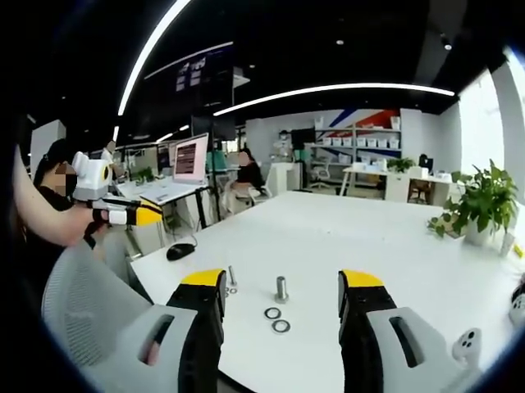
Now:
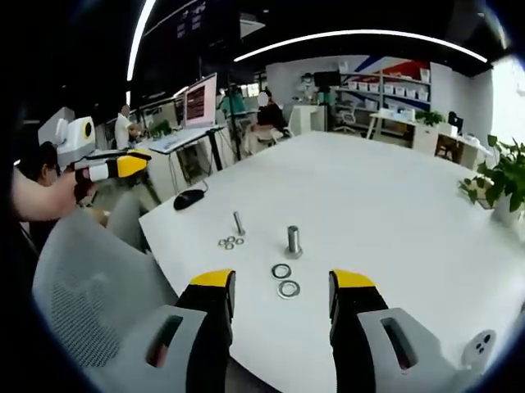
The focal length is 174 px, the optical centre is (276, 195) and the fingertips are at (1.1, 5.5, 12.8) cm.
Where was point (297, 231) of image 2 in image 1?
[284, 280]
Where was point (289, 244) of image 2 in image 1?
[278, 291]
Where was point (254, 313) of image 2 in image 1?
[253, 347]
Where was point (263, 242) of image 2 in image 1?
[255, 291]
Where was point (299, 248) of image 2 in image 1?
[286, 294]
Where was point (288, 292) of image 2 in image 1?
[281, 328]
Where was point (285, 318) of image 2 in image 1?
[280, 348]
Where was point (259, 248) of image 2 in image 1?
[251, 296]
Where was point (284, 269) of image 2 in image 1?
[275, 312]
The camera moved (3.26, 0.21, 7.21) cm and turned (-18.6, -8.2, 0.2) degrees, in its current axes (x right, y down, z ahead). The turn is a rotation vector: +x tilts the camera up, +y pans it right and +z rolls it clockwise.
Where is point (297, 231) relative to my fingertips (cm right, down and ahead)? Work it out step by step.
In image 1: (284, 280)
Lens distortion: too large to triangulate
Estimated depth ≈ 27.4 cm
Right of the camera ≈ 3.4 cm
Down from the camera ≈ 5.8 cm
From the fingertips = (right, down, depth) - fingertips = (3.4, 5.8, 27.4) - (1.1, 5.5, 12.8) = (2.3, 0.3, 14.6) cm
Between the fingers? no
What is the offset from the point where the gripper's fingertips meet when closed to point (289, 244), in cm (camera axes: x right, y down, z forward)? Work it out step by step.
In image 1: (278, 291)
Lens distortion: too large to triangulate
Estimated depth ≈ 28.8 cm
Right of the camera ≈ 2.4 cm
Down from the camera ≈ 8.4 cm
From the fingertips = (right, down, depth) - fingertips = (2.4, 8.4, 28.8) - (1.1, 5.5, 12.8) = (1.3, 2.9, 16.0) cm
Between the fingers? no
